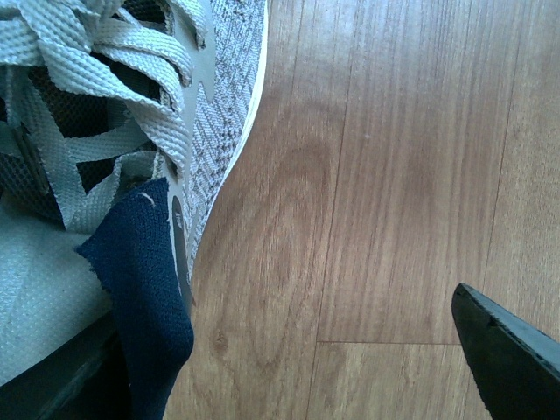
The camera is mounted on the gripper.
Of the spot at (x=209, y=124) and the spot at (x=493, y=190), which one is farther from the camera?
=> spot at (x=493, y=190)
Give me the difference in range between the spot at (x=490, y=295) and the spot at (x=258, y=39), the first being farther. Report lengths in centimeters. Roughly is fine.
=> 8
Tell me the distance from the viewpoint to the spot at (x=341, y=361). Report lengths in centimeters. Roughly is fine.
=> 20
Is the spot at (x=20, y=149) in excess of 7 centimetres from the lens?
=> yes
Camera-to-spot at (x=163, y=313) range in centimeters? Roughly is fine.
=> 7
